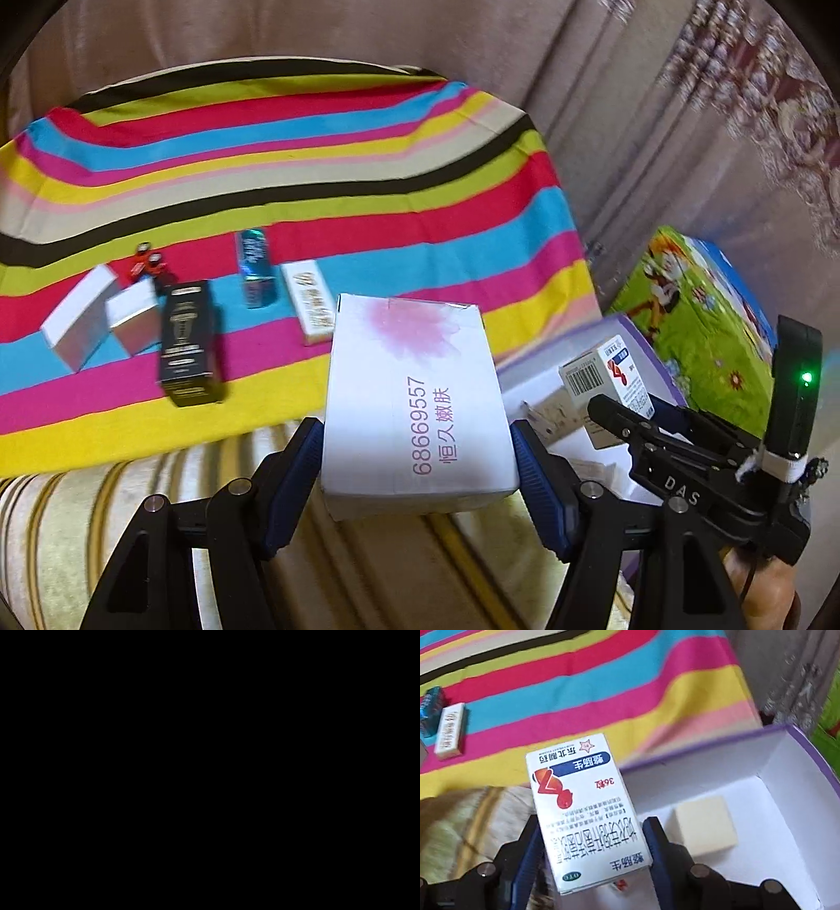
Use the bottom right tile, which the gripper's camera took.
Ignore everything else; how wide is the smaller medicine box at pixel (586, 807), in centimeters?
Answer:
Around 4.0 centimeters across.
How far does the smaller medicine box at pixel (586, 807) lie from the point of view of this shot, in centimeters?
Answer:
Depth: 10.6 centimeters.
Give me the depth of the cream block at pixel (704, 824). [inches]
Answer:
7.9 inches.
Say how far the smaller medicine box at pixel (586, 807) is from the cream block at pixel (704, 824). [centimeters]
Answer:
Best guess: 14.2 centimeters.
